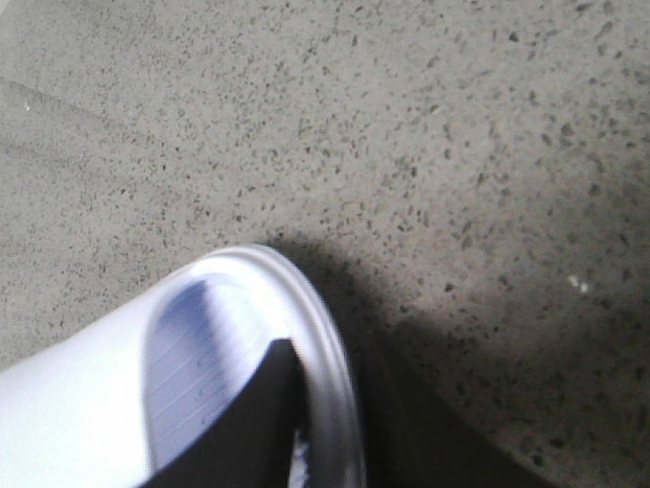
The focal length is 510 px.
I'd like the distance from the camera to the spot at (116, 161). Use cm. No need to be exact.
25 cm

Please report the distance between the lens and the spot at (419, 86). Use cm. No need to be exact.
15 cm

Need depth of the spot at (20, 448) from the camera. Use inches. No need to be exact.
7 in

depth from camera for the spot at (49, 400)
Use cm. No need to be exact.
16 cm

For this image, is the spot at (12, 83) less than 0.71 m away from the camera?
yes

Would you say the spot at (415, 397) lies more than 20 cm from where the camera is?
no

